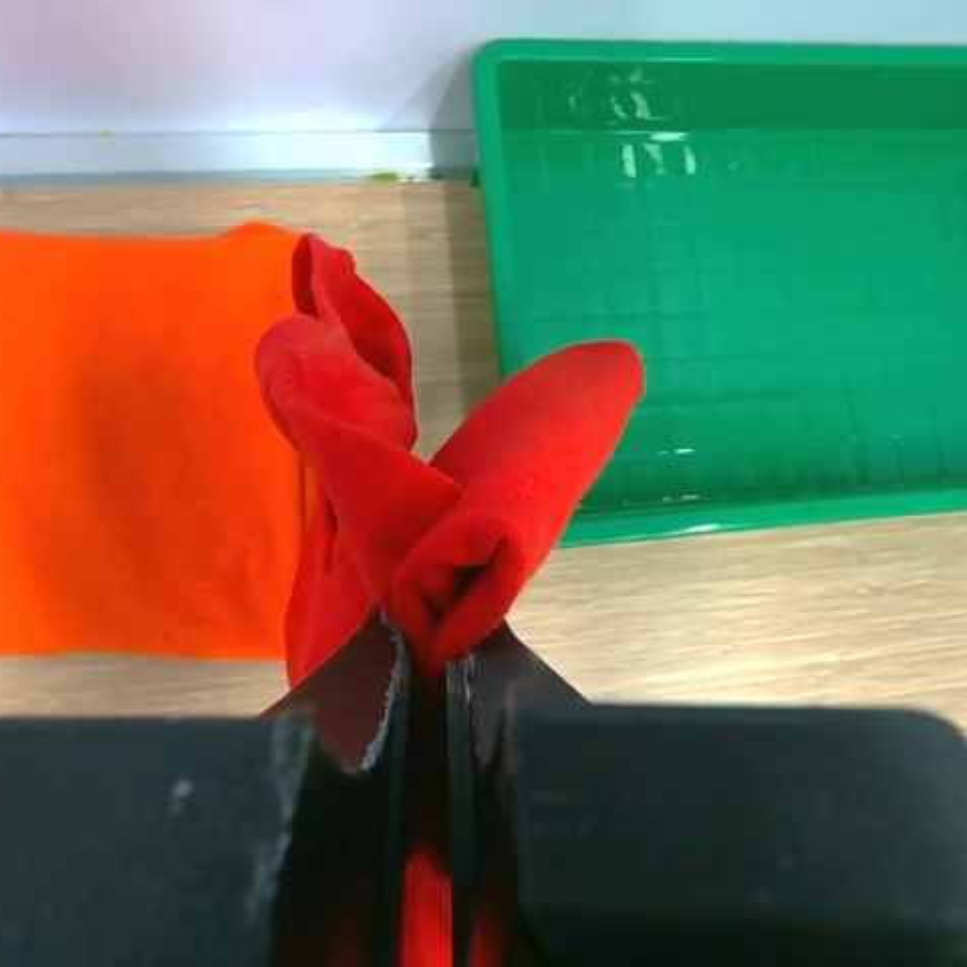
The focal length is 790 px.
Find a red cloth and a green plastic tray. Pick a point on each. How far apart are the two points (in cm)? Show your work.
Red cloth: pixel (438, 542), depth ~ 10.2 cm
Green plastic tray: pixel (837, 240), depth ~ 45.6 cm
Offset in the image plane ~ 27.0 cm
Depth offset = 45.6 - 10.2 = 35.4 cm
Straight-line distance = sqrt(offset in the image plane**2 + depth offset**2) = sqrt(27.0**2 + 35.4**2) = 44.5 cm
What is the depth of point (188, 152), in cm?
42.5
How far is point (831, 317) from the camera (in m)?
0.451
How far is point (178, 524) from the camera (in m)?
0.371
